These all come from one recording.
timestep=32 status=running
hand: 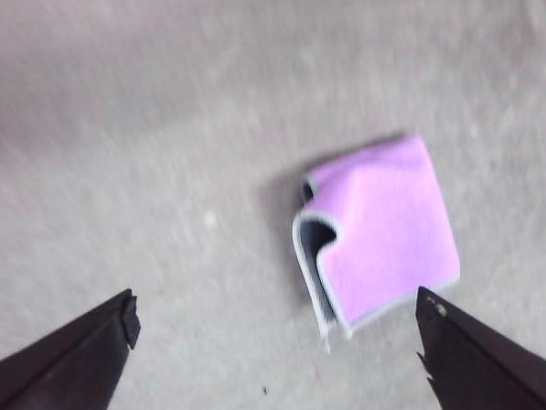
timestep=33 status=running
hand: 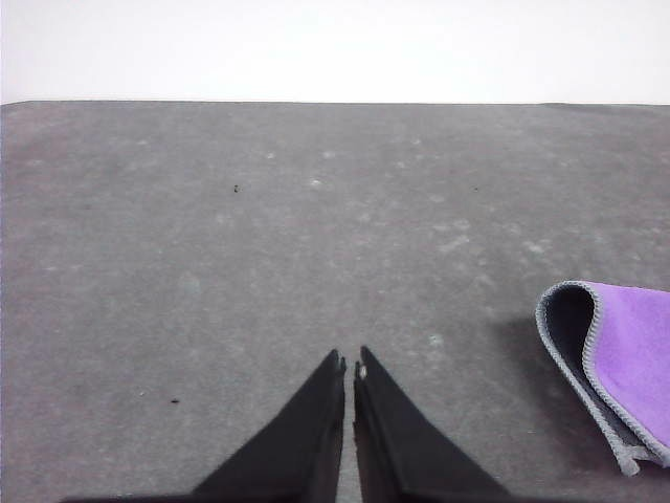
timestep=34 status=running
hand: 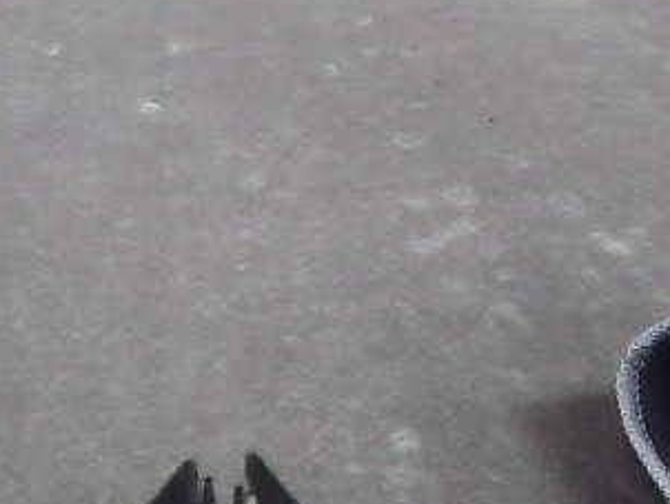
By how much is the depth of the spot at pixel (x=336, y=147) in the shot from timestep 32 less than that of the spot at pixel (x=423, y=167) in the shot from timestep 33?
18.7 cm
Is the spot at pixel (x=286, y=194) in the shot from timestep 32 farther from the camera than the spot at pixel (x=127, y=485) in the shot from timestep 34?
yes
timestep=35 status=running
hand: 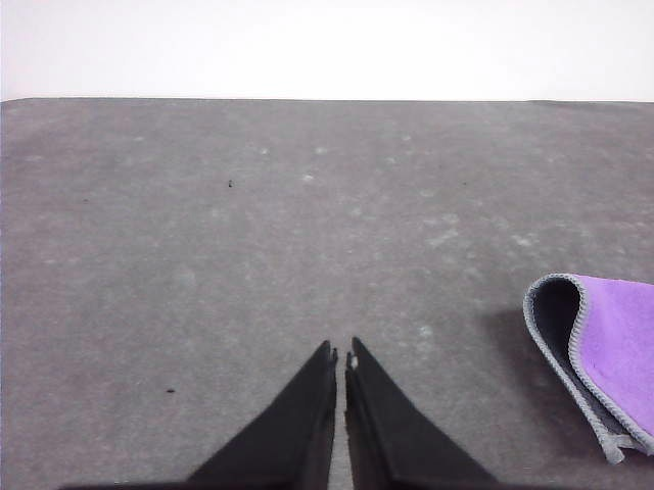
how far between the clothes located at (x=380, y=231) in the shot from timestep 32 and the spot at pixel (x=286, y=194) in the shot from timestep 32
about 8.0 cm
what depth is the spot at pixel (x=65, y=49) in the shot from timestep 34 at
about 51.8 cm
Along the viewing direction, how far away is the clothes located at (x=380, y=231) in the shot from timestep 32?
about 32.7 cm
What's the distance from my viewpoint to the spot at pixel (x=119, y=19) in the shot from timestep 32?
about 27.6 cm
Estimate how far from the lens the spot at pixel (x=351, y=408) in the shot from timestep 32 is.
about 34.4 cm
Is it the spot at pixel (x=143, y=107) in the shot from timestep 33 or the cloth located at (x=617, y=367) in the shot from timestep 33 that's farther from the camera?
the spot at pixel (x=143, y=107) in the shot from timestep 33
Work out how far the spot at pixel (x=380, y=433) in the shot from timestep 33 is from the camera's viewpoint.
about 8.4 cm
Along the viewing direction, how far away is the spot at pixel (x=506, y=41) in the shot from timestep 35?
about 67.4 cm
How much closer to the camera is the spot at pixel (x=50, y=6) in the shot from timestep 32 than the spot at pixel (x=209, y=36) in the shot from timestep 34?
28.7 cm
